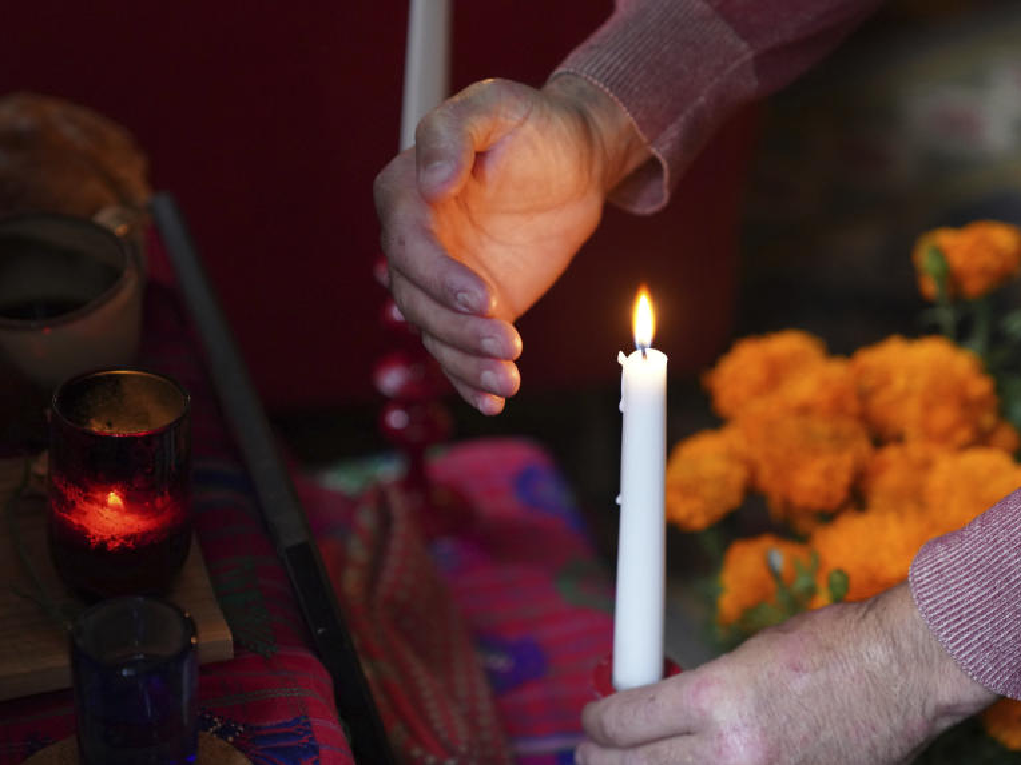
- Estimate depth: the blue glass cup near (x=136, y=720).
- Roughly 80.8 centimeters
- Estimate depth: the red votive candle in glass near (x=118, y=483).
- Roughly 88.9 centimeters
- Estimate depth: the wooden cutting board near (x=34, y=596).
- Roughly 93.6 centimeters
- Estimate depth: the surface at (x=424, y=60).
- Roughly 123.1 centimeters
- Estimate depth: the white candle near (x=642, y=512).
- Roughly 86.9 centimeters
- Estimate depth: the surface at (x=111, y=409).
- Roughly 92.6 centimeters
